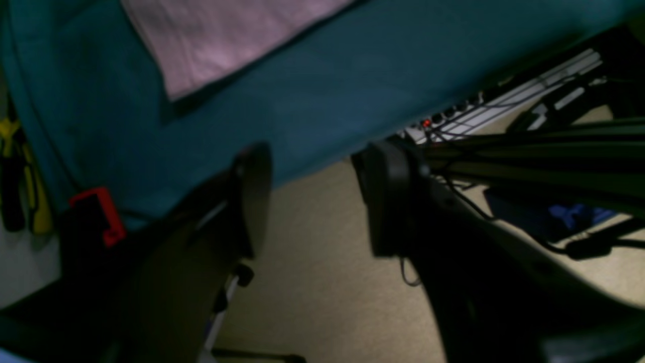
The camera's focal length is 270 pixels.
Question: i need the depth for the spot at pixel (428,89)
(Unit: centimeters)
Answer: The spot at pixel (428,89) has a depth from the camera of 19.4 cm.

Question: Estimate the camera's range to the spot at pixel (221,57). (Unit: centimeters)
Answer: The spot at pixel (221,57) is at a depth of 19.2 cm.

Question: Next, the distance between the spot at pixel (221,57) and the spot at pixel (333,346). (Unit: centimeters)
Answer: A straight line from the spot at pixel (221,57) to the spot at pixel (333,346) would be 108.9 cm long.

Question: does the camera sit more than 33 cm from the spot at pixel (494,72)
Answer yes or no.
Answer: No

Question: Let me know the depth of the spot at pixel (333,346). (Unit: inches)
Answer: The z-distance from the camera to the spot at pixel (333,346) is 40.3 in.

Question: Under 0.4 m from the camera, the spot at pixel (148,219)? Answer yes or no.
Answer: Yes

